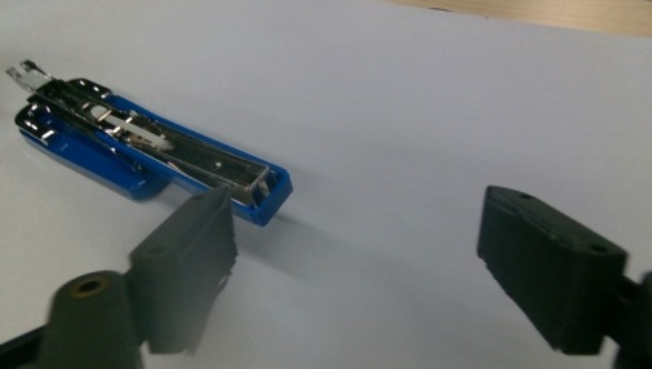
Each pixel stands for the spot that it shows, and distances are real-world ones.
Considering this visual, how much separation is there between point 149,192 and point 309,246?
9.4 centimetres

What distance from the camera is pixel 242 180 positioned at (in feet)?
0.434

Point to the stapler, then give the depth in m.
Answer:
(146, 157), 0.160 m

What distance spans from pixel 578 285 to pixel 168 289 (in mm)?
78

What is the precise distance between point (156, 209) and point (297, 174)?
0.257 ft

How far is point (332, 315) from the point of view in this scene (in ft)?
0.446

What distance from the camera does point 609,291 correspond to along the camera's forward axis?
6.4 cm

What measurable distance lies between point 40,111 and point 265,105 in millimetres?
144

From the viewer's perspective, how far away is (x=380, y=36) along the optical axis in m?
0.254

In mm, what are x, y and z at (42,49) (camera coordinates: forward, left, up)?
(305, 260, 125)

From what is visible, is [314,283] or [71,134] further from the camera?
[71,134]

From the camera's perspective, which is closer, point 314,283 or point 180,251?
point 180,251

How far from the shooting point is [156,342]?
63 mm

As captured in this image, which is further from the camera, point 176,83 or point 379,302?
point 176,83

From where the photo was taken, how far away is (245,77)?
0.242 m

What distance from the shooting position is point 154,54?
0.907ft

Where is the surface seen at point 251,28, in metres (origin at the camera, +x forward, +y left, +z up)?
(0.283, 0.062, 0.134)

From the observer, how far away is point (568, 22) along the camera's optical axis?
0.806ft
